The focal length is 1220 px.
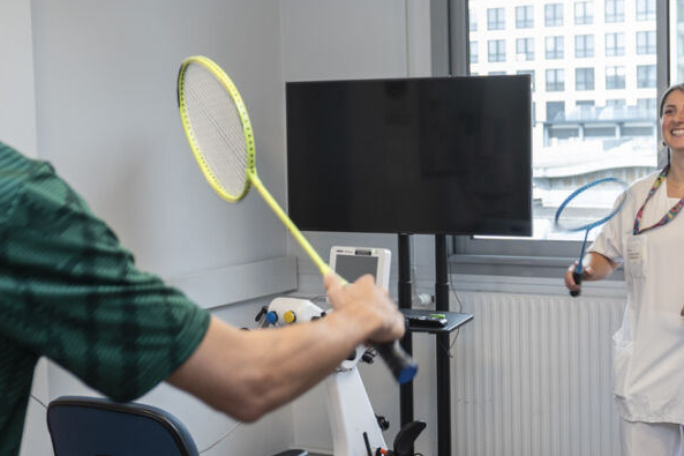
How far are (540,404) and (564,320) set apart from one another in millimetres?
348

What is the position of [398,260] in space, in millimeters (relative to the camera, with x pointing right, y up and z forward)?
(206, -119, 4463)

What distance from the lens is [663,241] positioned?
3.52 m

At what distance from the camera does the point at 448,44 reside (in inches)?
193

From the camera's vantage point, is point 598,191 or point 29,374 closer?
point 29,374

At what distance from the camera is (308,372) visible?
1.13m

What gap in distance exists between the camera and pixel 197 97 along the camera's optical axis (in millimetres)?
3516

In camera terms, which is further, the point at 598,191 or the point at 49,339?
the point at 598,191

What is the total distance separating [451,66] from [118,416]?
105 inches

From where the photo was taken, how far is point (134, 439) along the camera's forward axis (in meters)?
2.66

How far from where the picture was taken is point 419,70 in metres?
4.93

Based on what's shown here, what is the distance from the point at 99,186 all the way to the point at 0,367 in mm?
3234

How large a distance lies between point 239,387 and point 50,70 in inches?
123

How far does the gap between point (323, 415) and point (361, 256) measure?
1.34 m

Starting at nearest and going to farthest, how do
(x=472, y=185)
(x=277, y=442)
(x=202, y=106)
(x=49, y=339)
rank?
(x=49, y=339), (x=202, y=106), (x=472, y=185), (x=277, y=442)

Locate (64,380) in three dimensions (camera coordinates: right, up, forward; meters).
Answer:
(-0.91, -0.50, 3.97)

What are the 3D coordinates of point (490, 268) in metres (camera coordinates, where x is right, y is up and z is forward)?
(0.59, -0.16, 4.84)

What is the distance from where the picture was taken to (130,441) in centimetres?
267

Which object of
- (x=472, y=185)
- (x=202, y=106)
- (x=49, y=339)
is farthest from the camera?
(x=472, y=185)

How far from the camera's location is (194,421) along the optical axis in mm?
4649

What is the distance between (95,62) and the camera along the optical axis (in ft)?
13.9

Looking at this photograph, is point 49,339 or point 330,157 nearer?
point 49,339

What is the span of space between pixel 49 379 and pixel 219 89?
3.58 ft
